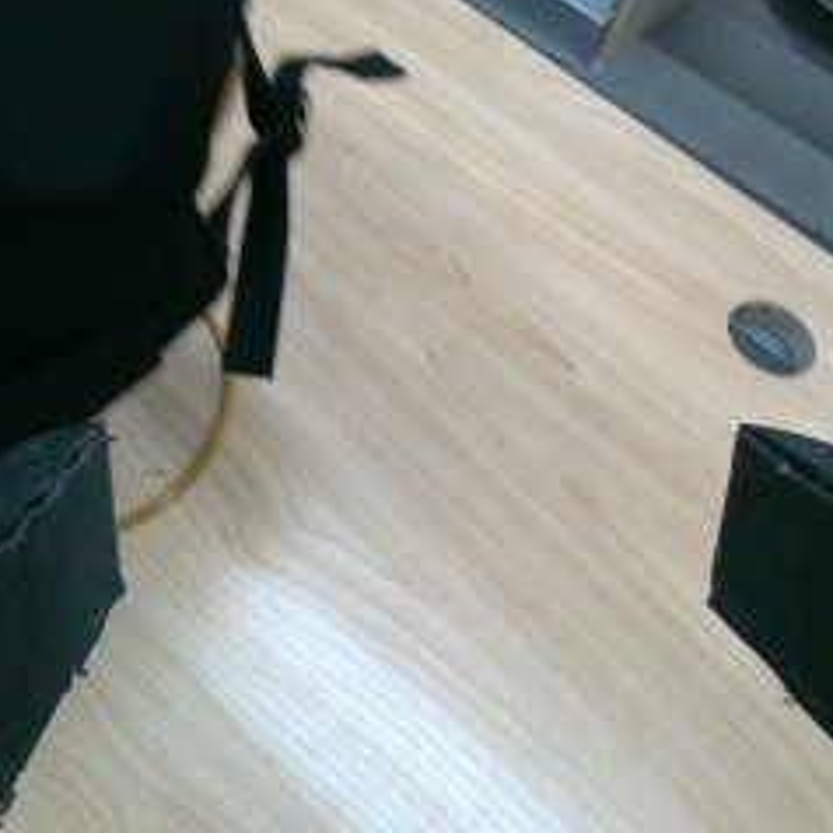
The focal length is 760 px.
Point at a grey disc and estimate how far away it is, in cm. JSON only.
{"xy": [771, 337], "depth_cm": 41.4}
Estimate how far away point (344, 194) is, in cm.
42.4
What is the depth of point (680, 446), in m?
0.373
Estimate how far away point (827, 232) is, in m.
1.341
